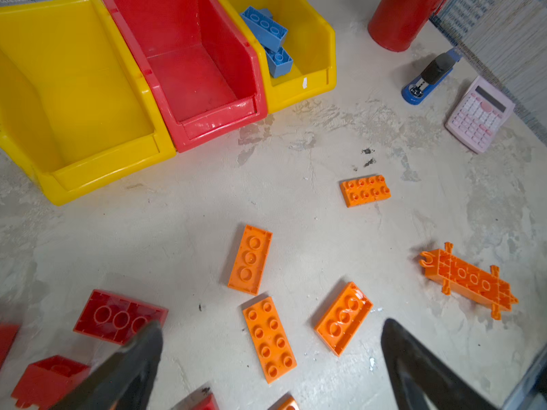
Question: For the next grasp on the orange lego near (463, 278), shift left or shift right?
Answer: Right.

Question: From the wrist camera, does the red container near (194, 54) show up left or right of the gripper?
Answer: Left.

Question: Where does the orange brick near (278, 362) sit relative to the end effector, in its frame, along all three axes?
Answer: Right: 0.8 cm, down: 14.2 cm and forward: 6.8 cm.

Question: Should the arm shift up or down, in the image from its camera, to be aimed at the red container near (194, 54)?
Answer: Up.

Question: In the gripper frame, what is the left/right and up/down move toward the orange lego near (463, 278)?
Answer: Right: 23.0 cm and down: 11.4 cm.

